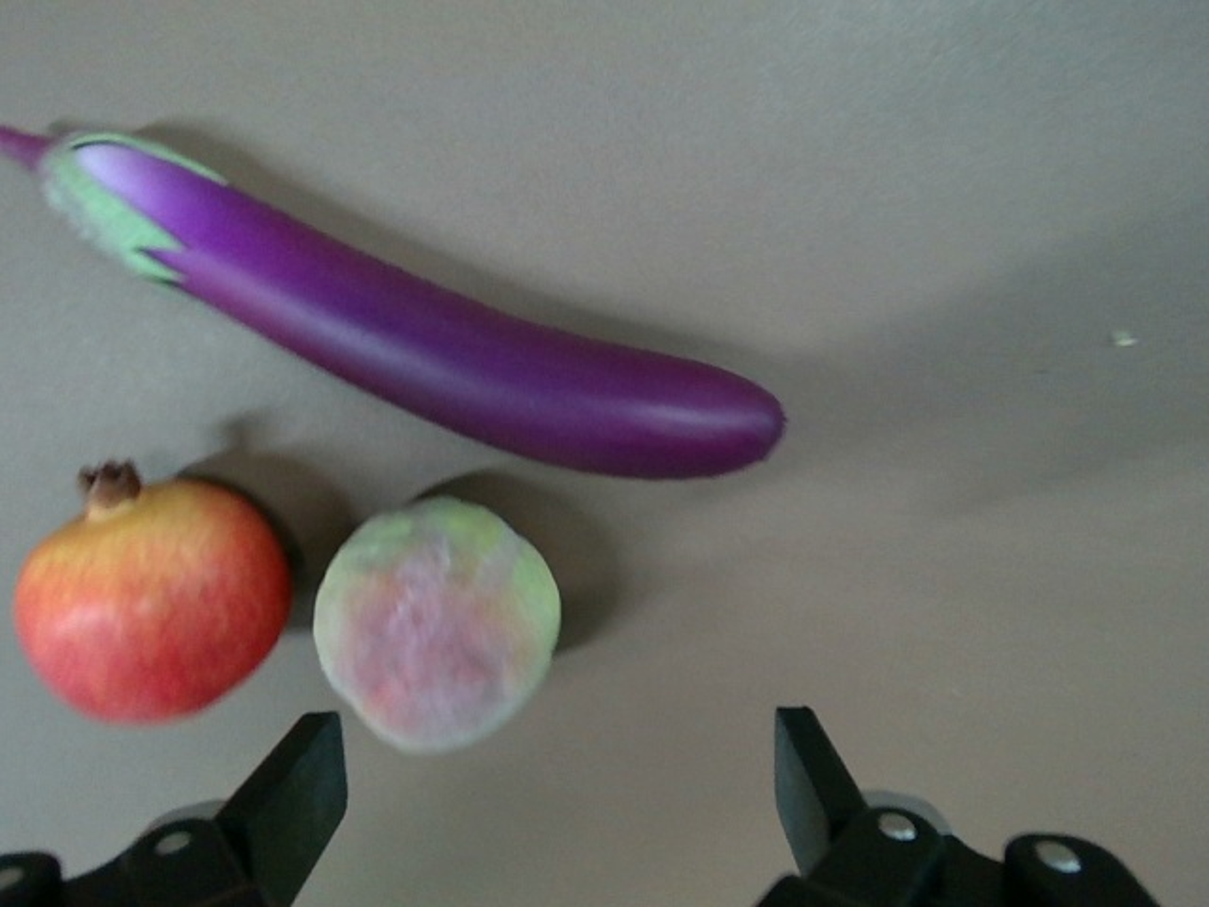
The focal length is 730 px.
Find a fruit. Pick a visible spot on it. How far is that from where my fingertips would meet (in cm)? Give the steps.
Where the fingertips would meet: pixel (560, 722), depth ≈ 16.4 cm
Fruit: pixel (153, 603), depth ≈ 21.2 cm
Ahead = object depth - fingertip depth = 21.2 - 16.4 = 4.8 cm
Right of the fingertips ≈ -12.2 cm
Down from the fingertips ≈ -1.7 cm
Straight-line distance = √(ahead² + right² + down²) = √(4.8² + (-12.2)² + (-1.7)²) = 13.2 cm
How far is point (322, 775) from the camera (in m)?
0.138
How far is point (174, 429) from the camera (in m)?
0.259
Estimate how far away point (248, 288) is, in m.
0.205
